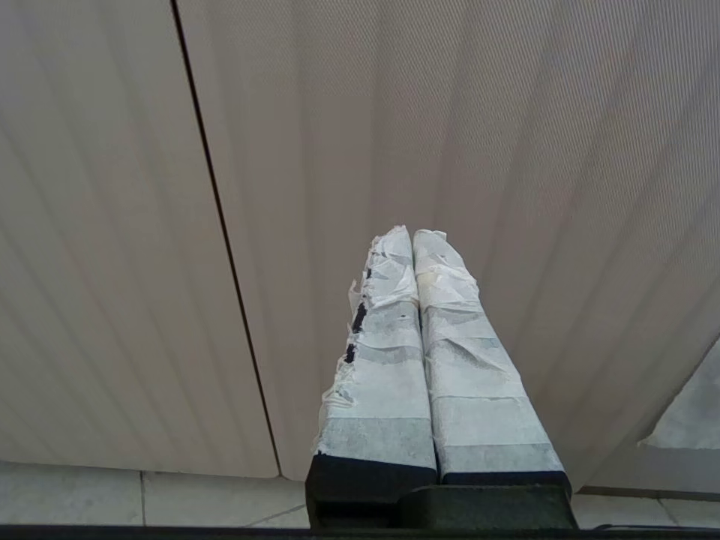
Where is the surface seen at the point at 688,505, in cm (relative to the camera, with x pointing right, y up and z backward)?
(51.5, -37.0, -73.6)

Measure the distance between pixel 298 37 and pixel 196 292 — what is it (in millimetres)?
228

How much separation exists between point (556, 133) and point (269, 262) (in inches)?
8.80

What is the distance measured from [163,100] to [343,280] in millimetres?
180

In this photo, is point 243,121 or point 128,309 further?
point 128,309

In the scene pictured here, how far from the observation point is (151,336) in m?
0.454

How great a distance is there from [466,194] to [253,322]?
218 mm

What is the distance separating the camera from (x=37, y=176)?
1.099 feet

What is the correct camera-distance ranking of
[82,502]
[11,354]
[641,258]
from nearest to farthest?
[641,258], [11,354], [82,502]

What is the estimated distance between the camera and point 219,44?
10.56 inches

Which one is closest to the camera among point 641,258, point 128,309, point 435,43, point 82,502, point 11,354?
point 435,43

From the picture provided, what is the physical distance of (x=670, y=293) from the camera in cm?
38.8

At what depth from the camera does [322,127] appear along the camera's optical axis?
0.983 feet

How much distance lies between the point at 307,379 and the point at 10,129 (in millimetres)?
317

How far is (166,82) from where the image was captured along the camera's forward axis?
0.933ft

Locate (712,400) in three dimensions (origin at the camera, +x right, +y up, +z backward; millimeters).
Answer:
(388, -144, -517)

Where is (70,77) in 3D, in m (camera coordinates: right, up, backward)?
(-0.168, 0.112, -0.285)

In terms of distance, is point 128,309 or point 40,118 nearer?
point 40,118

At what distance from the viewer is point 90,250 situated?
38.0 cm

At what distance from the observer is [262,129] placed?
0.303m

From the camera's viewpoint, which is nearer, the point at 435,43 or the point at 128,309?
the point at 435,43

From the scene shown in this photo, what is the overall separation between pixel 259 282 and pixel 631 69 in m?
0.293

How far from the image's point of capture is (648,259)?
0.364 metres
